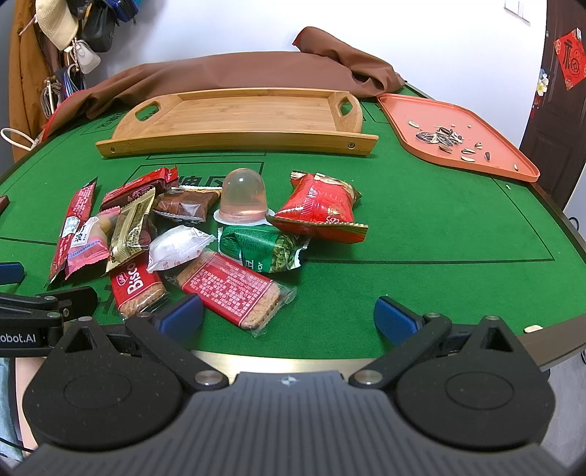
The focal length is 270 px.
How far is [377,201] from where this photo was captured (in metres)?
0.243

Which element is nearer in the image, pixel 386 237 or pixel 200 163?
pixel 386 237

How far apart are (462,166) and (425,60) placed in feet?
2.888

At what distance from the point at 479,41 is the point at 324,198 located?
4.062 ft

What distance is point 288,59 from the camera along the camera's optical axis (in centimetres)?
57.1

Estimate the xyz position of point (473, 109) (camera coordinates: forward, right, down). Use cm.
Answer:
(93.9, 83.3, -56.1)

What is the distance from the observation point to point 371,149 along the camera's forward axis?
302mm

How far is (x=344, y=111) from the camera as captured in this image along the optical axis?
17.55 inches

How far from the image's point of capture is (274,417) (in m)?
0.044

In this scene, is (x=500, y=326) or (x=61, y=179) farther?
(x=61, y=179)

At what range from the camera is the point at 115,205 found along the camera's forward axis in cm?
20.6

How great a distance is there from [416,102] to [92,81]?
4.585ft

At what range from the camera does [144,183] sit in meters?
0.206

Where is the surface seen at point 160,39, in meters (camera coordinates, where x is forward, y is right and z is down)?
(0.837, -0.538, -0.811)

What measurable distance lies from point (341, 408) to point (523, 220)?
32.7 cm

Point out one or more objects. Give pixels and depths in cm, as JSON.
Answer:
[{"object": "red-label biscuit", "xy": [234, 289], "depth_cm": 15.9}, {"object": "red bag", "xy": [321, 209], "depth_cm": 17.3}, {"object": "brown cloth", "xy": [234, 71], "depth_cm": 52.3}, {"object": "orange tray", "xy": [487, 147], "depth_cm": 36.2}, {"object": "green bag", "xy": [264, 247], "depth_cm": 16.8}, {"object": "jelly cup", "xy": [243, 198], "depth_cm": 19.6}]

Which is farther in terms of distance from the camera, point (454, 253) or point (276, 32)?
point (276, 32)

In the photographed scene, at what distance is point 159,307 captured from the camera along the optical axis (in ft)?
0.483
